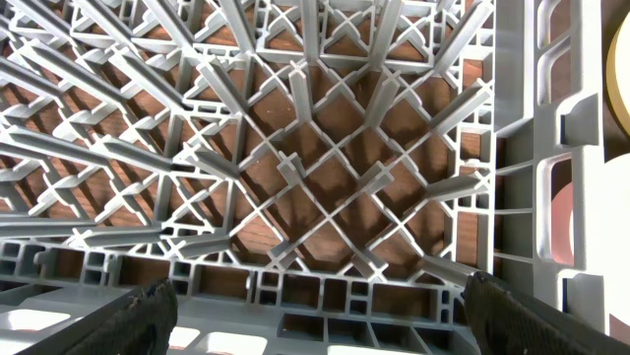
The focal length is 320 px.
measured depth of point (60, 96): 10.7 inches
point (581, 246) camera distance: 6.4 inches
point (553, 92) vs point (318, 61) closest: point (553, 92)
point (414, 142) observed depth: 10.4 inches
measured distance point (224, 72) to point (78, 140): 6.2 inches
